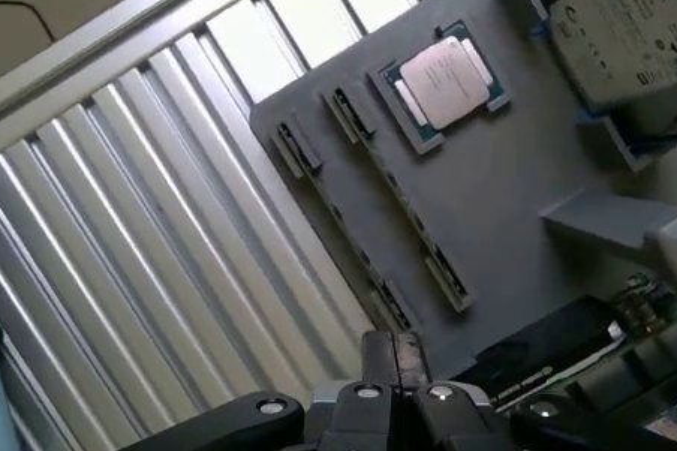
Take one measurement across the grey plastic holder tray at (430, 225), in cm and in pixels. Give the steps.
Physical span: about 17.0 cm
Opposite edges: (333, 254), (577, 101)
Apparent span = sqrt((577 - 333)^2 + (254 - 101)^2) = 288 px
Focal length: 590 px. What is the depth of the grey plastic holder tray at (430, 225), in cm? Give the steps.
Distance = focal length * physical span / apparent span = 590 * 17.0 / 288 = 34.8 cm
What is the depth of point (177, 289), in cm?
36.1
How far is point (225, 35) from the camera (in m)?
0.355
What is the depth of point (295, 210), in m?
0.358
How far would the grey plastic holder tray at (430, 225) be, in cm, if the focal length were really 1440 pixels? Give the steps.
Distance = focal length * physical span / apparent span = 1440 * 17.0 / 288 = 85.0 cm
